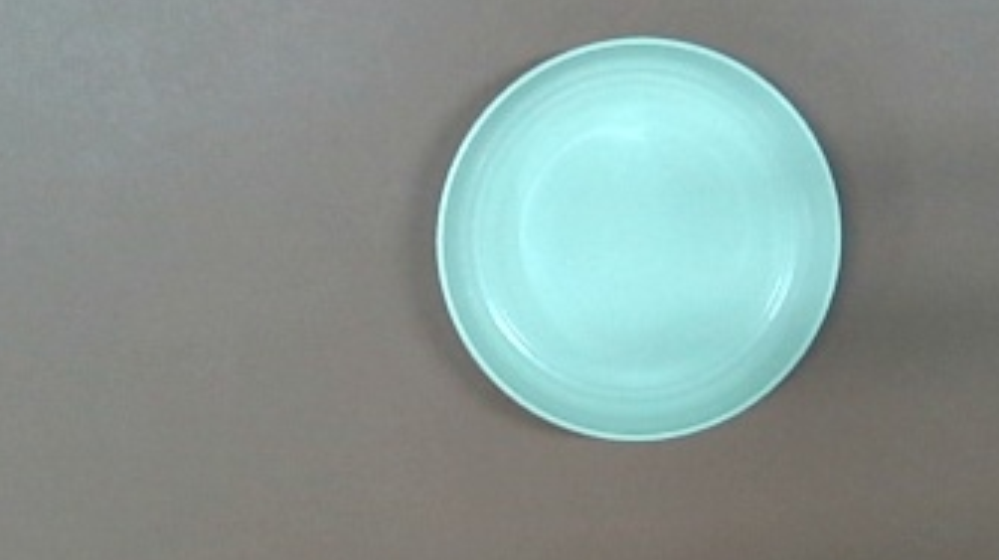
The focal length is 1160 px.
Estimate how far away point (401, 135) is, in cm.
52.9
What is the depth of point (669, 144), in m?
0.526
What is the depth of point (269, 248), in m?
0.535
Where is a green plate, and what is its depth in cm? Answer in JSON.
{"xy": [639, 218], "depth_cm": 53.2}
